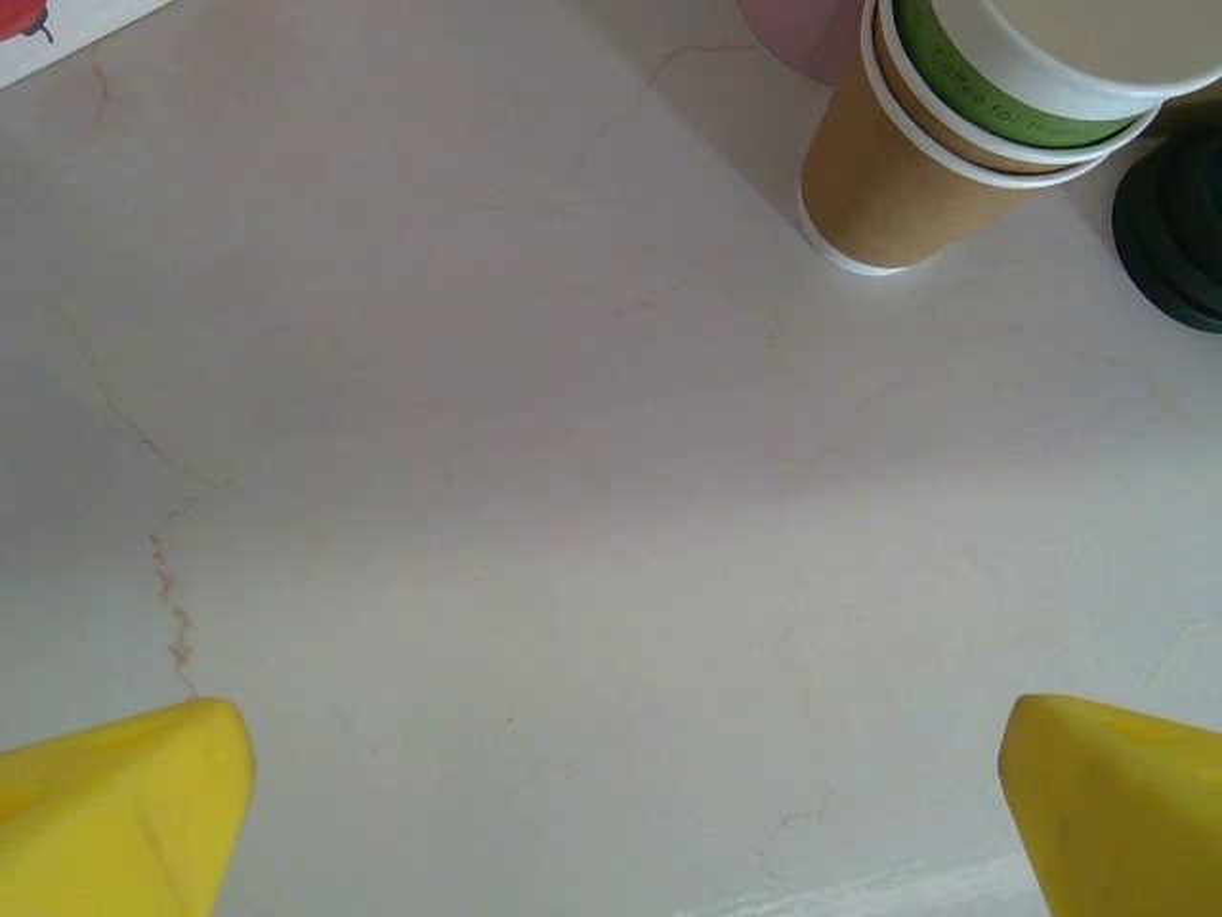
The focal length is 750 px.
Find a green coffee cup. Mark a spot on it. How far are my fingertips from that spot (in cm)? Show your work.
Where the fingertips would meet: at (624, 737), depth ≈ 9.4 cm
Green coffee cup: at (951, 77), depth ≈ 19.4 cm
Forward = object depth − fingertip depth = 19.4 − 9.4 = 10.0 cm
Right of the fingertips ≈ 8.7 cm
Down from the fingertips ≈ -13.4 cm
Total distance = √(forward² + right² + down²) = √(10.0² + 8.7² + (-13.4)²) = 18.8 cm
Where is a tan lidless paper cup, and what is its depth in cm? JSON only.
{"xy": [888, 195], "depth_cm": 24.3}
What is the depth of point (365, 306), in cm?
27.7
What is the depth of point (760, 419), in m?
0.29
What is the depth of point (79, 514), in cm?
25.0
